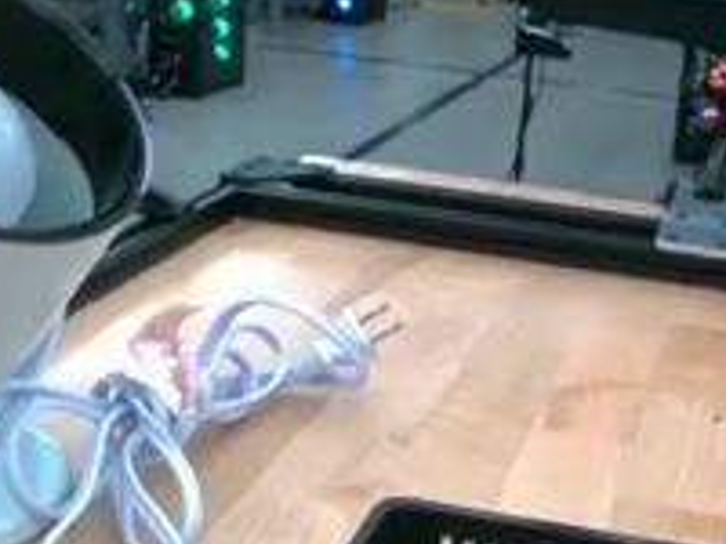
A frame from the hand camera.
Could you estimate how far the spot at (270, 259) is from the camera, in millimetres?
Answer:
755 millimetres
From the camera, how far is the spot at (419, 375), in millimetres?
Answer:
592 millimetres
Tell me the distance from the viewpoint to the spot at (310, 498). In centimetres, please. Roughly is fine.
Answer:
47 centimetres
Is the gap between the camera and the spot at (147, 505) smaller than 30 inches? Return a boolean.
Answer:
true
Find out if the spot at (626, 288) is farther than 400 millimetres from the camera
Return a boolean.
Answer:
true
